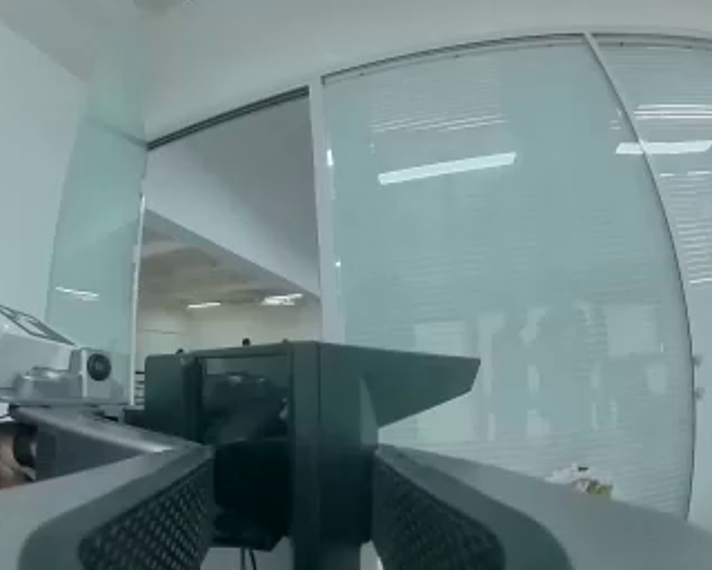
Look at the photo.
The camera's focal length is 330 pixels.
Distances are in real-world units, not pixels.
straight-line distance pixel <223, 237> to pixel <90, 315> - 24.3 in.
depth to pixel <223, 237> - 51.1 in.
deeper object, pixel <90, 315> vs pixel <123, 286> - Pixel <123, 286>.
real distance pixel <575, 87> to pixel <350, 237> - 38.2 in.
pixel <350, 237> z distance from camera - 42.8 in.
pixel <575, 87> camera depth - 40.3 in.
